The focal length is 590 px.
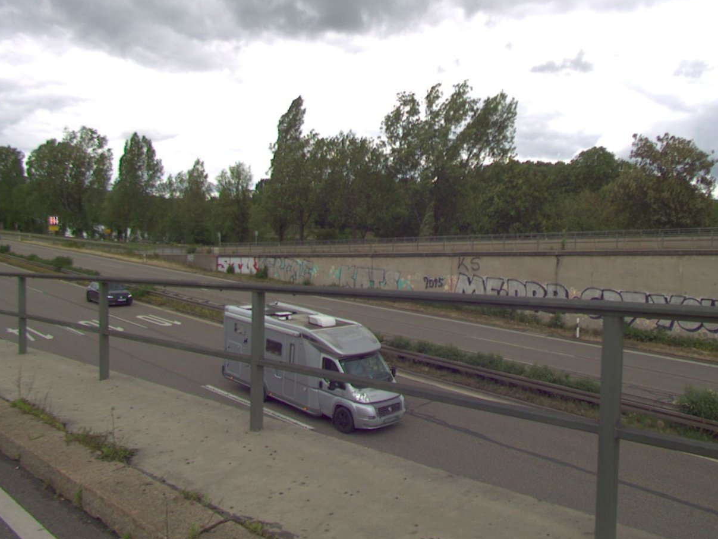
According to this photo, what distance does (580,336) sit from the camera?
32.8 meters

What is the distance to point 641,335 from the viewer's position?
1250 inches

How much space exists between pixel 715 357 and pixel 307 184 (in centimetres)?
4196

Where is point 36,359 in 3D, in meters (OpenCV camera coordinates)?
(-13.37, 3.61, 25.86)

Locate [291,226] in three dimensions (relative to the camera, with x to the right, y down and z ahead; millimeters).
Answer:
(-8820, -5607, 79023)

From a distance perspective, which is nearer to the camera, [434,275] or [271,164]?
[434,275]

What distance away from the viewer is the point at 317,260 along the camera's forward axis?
5234cm

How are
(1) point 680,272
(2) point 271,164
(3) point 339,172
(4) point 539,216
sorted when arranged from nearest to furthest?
(1) point 680,272
(4) point 539,216
(3) point 339,172
(2) point 271,164

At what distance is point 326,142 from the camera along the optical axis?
6246 centimetres

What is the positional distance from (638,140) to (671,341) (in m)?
16.8

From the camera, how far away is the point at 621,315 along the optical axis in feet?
108

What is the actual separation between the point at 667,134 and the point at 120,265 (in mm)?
62820

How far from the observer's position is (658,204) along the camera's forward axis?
1519 inches

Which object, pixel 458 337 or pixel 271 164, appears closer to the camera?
pixel 458 337

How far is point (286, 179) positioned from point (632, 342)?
4361cm

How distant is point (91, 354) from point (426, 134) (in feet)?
130

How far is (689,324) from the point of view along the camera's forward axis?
30502 millimetres

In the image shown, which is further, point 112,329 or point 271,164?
point 271,164

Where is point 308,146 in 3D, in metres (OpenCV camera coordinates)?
(-5.99, -14.28, 70.34)

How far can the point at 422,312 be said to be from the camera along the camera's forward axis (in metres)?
41.0

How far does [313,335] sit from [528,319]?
831 inches

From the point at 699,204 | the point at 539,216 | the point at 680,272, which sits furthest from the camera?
the point at 539,216

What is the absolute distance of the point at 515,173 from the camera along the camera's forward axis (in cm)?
4838
